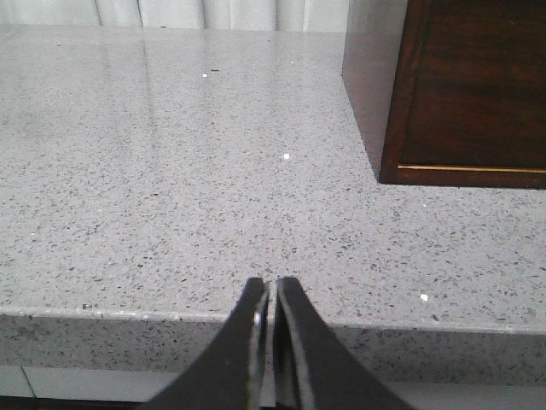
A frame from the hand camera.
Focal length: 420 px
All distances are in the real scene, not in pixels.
The distance of the point at (519, 69) from the point at (124, 255) is about twenty-four centimetres.
The camera's distance to the point at (519, 69) comes out to twenty-four centimetres.
The point at (368, 281) and the point at (427, 238) are five centimetres apart.
The distance from the point at (50, 326) to the point at (441, 334) is eighteen centimetres.
Between the point at (290, 104) and the point at (441, 334), the one more in the foreground is the point at (441, 334).
The point at (368, 281) lies at roughly twenty-one centimetres from the camera.
